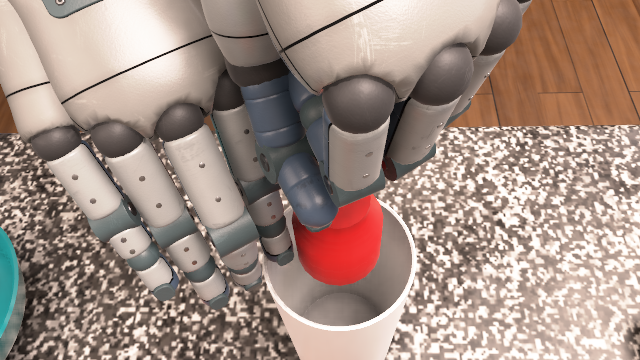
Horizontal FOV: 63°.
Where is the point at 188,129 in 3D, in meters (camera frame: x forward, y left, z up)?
(0.177, 0.044, 0.017)

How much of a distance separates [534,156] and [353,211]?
0.300 meters

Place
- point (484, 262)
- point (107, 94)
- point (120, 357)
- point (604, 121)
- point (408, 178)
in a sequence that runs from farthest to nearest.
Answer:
point (604, 121)
point (408, 178)
point (484, 262)
point (120, 357)
point (107, 94)

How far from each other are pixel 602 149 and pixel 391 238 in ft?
0.891

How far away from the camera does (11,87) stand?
169mm

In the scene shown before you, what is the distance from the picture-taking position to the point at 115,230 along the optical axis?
18.9 cm

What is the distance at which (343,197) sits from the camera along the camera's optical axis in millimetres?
158

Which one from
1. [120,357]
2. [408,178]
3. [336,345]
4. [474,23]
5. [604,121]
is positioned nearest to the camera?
[474,23]

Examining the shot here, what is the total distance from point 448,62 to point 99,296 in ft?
1.197

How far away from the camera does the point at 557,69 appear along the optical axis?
172.6cm

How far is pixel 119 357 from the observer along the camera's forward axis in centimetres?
37.8

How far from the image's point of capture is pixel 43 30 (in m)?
0.167

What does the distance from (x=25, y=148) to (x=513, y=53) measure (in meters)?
1.633

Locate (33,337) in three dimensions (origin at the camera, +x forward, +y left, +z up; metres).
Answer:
(0.389, 0.211, -0.116)

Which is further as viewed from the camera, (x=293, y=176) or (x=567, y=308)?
(x=567, y=308)

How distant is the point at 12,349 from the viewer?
385 mm

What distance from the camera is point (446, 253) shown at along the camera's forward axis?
0.410 meters

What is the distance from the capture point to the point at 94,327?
0.391m

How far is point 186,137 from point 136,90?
2.2cm

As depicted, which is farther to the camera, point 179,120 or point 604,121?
point 604,121

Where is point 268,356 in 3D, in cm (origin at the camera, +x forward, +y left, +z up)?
(37.3, 3.6, -12.5)

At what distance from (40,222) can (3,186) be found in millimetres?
58

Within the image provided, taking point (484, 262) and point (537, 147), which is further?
point (537, 147)
